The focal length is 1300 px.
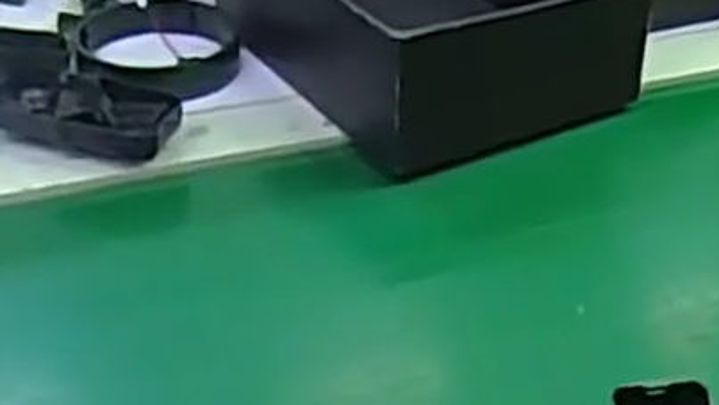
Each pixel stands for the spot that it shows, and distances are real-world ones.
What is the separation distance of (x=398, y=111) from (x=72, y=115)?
18.5 centimetres

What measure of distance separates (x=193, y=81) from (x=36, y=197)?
0.132 meters

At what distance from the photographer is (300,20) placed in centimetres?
76.4

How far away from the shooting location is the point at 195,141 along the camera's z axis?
744mm

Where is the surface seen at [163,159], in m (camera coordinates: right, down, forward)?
(-0.108, -0.024, 0.728)

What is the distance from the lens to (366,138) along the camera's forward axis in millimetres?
735

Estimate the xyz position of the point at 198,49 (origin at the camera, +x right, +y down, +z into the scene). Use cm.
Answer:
(-9.8, -9.4, 80.1)

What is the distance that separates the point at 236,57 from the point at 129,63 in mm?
65

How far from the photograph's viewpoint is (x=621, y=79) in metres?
0.779

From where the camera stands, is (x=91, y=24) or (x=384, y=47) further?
(x=91, y=24)

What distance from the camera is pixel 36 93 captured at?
29.90 inches

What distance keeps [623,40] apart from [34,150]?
0.343 m

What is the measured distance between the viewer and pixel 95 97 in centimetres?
75.4

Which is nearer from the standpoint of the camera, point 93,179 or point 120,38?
point 93,179

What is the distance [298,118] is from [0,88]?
0.169m

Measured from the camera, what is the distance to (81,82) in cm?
76.8

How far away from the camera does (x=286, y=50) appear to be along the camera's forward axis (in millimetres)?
795

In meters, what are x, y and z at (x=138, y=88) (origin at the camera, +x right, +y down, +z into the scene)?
(-0.131, -0.068, 0.778)

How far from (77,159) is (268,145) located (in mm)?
106

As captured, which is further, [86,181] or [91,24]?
[91,24]

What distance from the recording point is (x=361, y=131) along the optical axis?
0.741 m
